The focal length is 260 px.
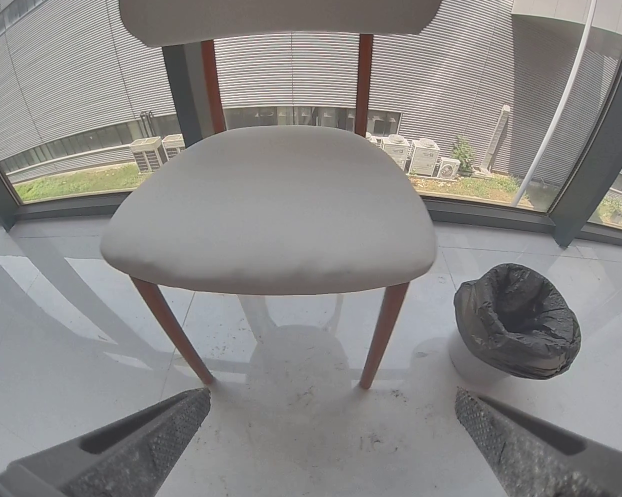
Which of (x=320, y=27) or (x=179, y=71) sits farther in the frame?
(x=179, y=71)

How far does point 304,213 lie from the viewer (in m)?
0.273

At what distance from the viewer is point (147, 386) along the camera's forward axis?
0.520m

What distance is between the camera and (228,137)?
0.420 metres

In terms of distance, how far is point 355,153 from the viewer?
38.5cm

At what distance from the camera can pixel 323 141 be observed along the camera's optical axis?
1.345 ft

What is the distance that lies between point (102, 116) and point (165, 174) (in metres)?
0.782

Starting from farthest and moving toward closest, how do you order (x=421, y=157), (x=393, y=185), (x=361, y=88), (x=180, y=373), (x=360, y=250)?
1. (x=421, y=157)
2. (x=180, y=373)
3. (x=361, y=88)
4. (x=393, y=185)
5. (x=360, y=250)

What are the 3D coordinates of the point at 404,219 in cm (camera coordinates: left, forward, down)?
(-10.2, 27.5, -3.3)

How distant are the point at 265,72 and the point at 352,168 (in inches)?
22.57

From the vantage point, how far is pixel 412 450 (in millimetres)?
425

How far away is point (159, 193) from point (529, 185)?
124.2 cm

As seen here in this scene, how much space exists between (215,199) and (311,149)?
0.174 metres

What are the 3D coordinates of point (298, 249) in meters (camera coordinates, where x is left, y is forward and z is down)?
(0.011, 0.238, 0.001)

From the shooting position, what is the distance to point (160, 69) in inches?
25.65

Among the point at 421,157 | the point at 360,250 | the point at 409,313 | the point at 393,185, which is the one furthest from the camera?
the point at 421,157

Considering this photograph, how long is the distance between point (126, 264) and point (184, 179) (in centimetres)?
13.7

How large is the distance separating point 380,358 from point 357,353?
0.182 m

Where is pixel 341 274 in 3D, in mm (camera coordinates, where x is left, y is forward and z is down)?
(-27, 230, 23)

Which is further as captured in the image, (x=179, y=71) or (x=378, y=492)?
(x=179, y=71)

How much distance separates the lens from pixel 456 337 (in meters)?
0.561

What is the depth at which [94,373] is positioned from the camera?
0.526 m

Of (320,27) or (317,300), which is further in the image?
(317,300)
